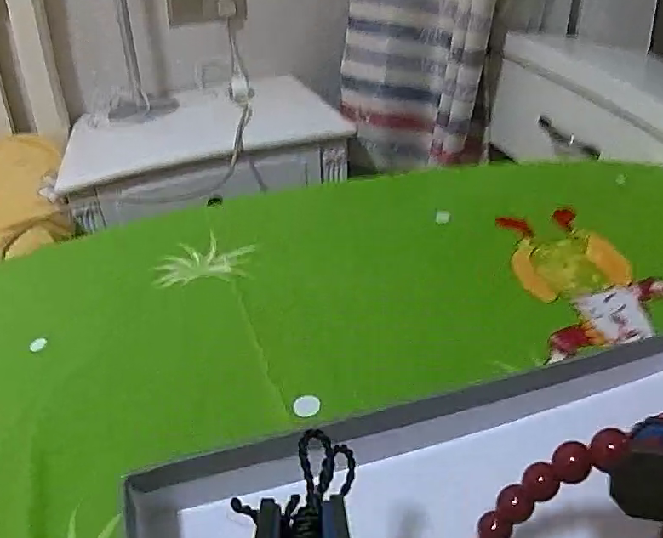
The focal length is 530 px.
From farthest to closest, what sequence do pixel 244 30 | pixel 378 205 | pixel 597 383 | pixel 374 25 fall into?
pixel 244 30 → pixel 374 25 → pixel 378 205 → pixel 597 383

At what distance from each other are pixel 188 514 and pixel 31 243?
0.69 m

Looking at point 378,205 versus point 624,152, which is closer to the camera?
point 378,205

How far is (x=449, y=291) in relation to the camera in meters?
0.30

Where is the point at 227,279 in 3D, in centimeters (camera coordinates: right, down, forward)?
(-6.1, 0.5, 30.9)

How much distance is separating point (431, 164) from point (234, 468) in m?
0.80

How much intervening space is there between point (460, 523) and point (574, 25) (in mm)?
933

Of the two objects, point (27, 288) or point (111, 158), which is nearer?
point (27, 288)

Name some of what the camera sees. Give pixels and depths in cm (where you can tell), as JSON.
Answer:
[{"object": "grey tray", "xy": [390, 422], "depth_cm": 19.4}, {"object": "green bedspread", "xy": [134, 355], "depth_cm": 25.8}, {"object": "white nightstand", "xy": [202, 141], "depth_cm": 88.6}, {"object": "black knotted cord", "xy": [322, 463]}]

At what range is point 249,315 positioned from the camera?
283 mm

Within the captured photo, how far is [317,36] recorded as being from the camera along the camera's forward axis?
1.20 metres

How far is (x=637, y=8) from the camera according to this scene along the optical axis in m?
0.81

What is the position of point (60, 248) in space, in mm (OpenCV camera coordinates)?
(-193, -22, 345)

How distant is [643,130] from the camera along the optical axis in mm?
544

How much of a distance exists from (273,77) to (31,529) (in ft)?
3.81

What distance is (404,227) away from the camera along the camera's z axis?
1.164ft

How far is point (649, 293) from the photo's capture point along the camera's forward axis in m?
0.31

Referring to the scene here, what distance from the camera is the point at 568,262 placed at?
33.0 cm
